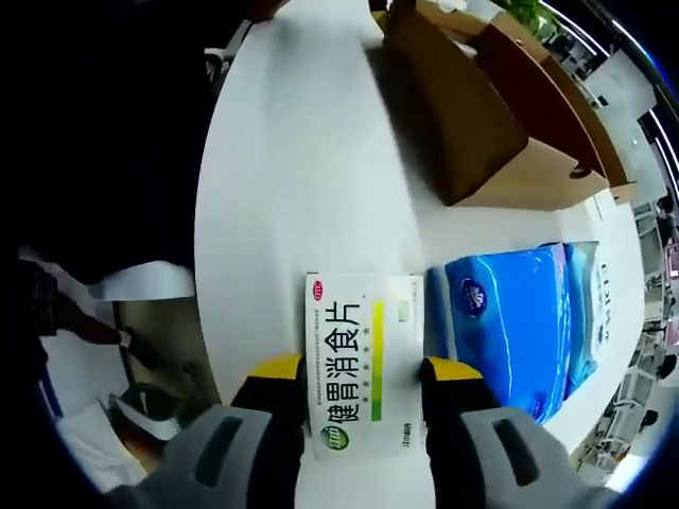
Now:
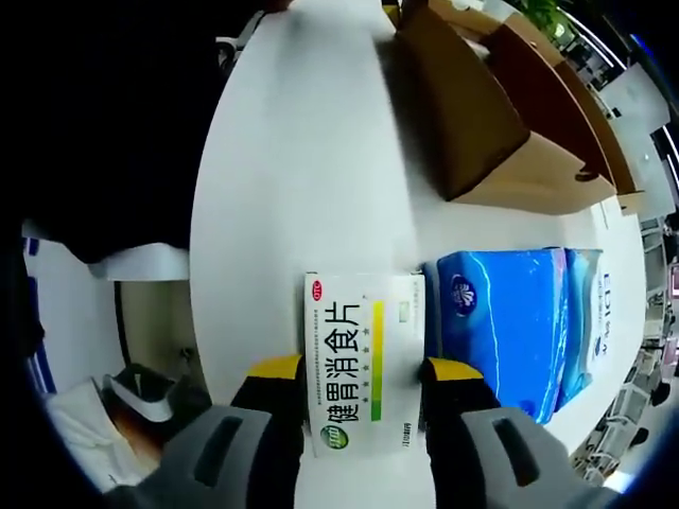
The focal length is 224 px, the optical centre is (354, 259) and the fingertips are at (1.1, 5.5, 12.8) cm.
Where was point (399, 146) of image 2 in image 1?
[397, 151]
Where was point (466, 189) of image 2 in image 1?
[467, 193]
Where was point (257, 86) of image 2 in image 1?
[251, 94]
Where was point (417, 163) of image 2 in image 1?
[416, 168]
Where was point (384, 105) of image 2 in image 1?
[379, 111]
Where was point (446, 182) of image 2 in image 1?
[447, 187]
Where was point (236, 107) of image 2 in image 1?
[231, 115]
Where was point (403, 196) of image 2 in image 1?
[404, 201]
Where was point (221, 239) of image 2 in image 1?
[222, 242]
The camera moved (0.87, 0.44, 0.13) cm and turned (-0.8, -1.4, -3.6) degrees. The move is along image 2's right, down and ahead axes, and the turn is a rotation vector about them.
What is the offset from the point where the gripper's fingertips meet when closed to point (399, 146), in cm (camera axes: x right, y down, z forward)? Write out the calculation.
Match in image 1: (397, 151)
Lens distortion: small
Corrected for the turn = (397, 151) rotated by (0.8, 1.4, 3.6) degrees = (410, 150)
Disparity in x = 410 - 399 = 11 px
Pixels from centre = 410 - 354 = 56 px
Depth = (focal length · move right - pixels from centre · move ahead) / disparity = (224 · 0.87 - 56 · 0.13) / 11 = (194.88 - 7.28) / 11 = 187.6 / 11 = 17.1 cm
Right of the camera ≈ 3.8 cm
Down from the camera ≈ -9.6 cm
Offset = (right, down, depth) - fingertips = (3.8, -9.6, 17.1) - (1.1, 5.5, 12.8) = (2.7, -15.1, 4.3) cm
Is that point where the fingertips would close? no
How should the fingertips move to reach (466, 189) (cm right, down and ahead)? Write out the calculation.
Match in image 1: (467, 193)
Lens distortion: large, but it has little effect on this depth
Corrected for the turn = (467, 193) rotated by (0.8, 1.4, 3.6) degrees = (479, 196)
Disparity in x = 479 - 466 = 13 px
Pixels from centre = 479 - 354 = 125 px
Depth = (focal length · move right - pixels from centre · move ahead) / disparity = (224 · 0.87 - 125 · 0.13) / 13 = (194.88 - 16.25) / 13 = 178.63 / 13 = 13.7 cm
Right of the camera ≈ 7.7 cm
Down from the camera ≈ -5.0 cm
Offset = (right, down, depth) - fingertips = (7.7, -5.0, 13.7) - (1.1, 5.5, 12.8) = (6.6, -10.5, 0.9) cm
Is that point where the fingertips would close? no
